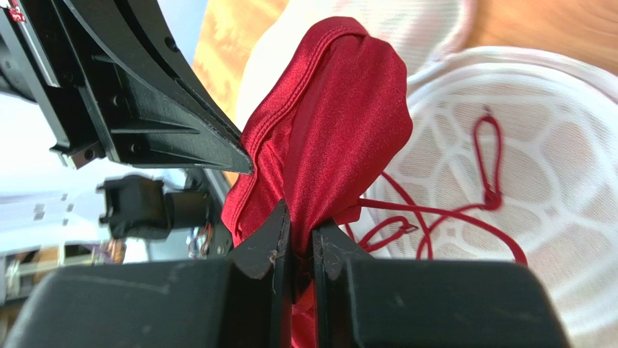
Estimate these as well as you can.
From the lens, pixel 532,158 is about 6.4 inches away.
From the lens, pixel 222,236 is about 18.0 inches away.
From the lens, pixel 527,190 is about 6.6 inches away.
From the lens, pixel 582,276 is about 5.7 inches away.
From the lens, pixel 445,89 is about 7.8 inches away.
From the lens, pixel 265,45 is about 14.8 inches away.
